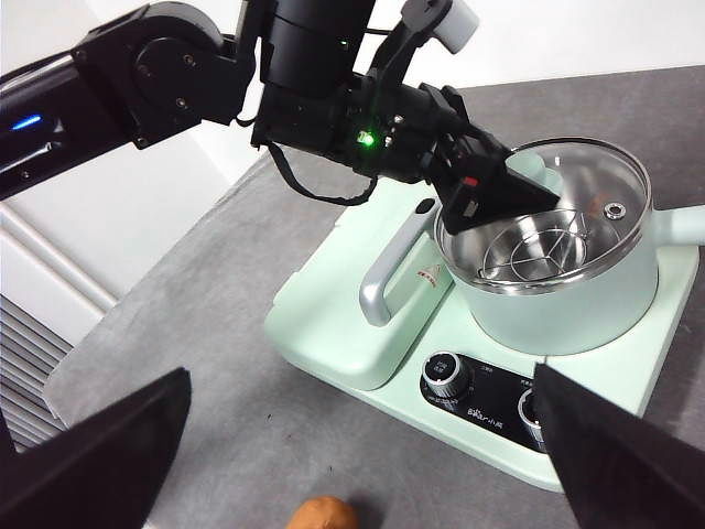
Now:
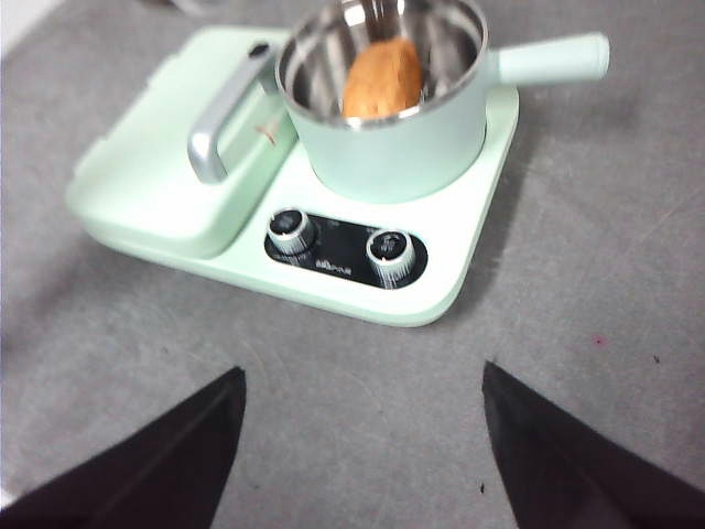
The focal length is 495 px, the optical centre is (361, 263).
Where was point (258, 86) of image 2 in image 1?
[424, 235]
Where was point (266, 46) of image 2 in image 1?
[432, 203]
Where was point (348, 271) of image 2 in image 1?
[499, 424]
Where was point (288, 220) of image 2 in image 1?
[442, 366]
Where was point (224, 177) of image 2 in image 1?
[388, 319]
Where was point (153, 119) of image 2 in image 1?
[336, 257]
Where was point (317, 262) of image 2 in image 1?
[469, 410]
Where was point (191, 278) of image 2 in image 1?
[356, 399]
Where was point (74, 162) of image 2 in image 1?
[275, 279]
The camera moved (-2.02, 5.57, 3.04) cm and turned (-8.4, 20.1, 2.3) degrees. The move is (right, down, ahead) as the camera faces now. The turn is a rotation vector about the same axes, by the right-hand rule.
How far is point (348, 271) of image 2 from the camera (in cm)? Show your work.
Same point in image 1: (499, 424)
Lens distortion: small
Without the rotation = (499, 424) rotated by (8.4, -20.1, -2.3) degrees = (324, 340)
Disparity in y = 340 - 271 = 69 px
Pixels from centre = 340 - 263 = 77 px
Depth = (focal length · move down - pixels from centre · move ahead) / disparity = (495 · 5.57 - 77 · 3.04) / 69 = (2757.15 - 234.08) / 69 = 2523.07 / 69 = 36.6 cm
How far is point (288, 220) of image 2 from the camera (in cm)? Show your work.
Same point in image 1: (442, 366)
Lens distortion: small
Without the rotation = (442, 366) rotated by (8.4, -20.1, -2.3) degrees = (269, 292)
Disparity in y = 292 - 220 = 72 px
Pixels from centre = 292 - 263 = 29 px
Depth = (focal length · move down - pixels from centre · move ahead) / disparity = (495 · 5.57 - 29 · 3.04) / 72 = (2757.15 - 88.16) / 72 = 2668.99 / 72 = 37.1 cm
